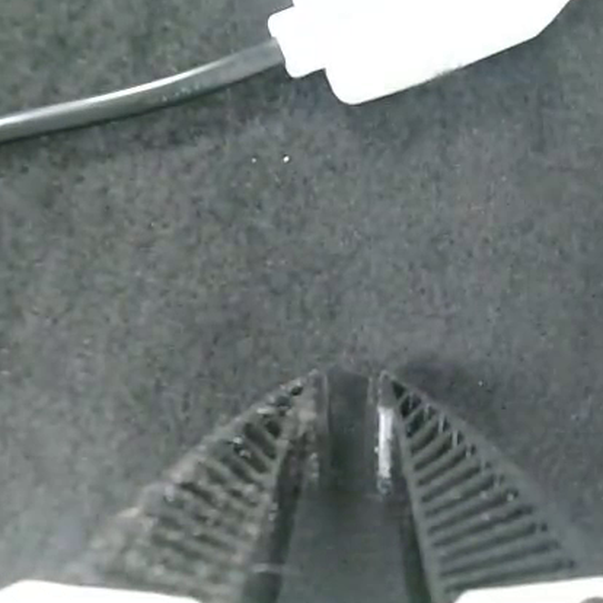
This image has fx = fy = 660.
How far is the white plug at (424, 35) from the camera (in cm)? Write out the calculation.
Physical size ≈ 5.3 cm
Opposite edges: (273, 35), (535, 35)
Size in pixels = 535 − 273 = 262 px
Distance = focal length × physical size ÷ size in pixels = 660 × 5.3 ÷ 262 = 13.4 cm
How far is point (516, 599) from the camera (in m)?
0.077
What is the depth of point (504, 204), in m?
0.143
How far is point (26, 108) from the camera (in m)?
0.126
